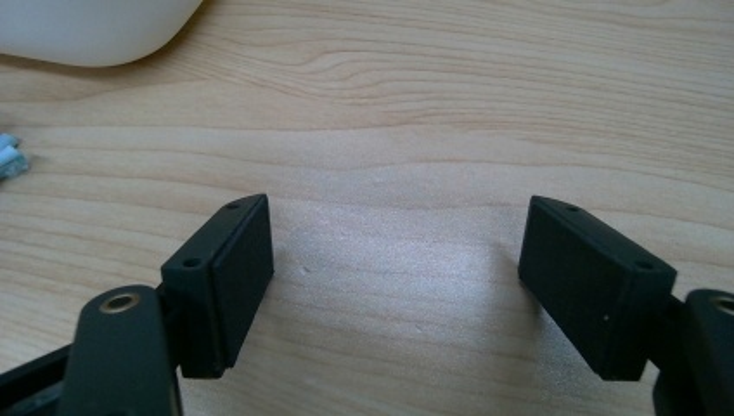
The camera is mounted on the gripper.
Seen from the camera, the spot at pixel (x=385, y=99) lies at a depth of 13.4 centimeters.
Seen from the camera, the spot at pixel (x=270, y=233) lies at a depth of 10.2 centimeters.
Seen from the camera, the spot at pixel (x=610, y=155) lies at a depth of 12.4 centimeters.
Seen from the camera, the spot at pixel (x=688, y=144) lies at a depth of 12.7 centimeters.
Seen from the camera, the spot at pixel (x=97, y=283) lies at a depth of 10.2 centimeters.
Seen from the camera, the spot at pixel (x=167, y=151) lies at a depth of 12.3 centimeters.
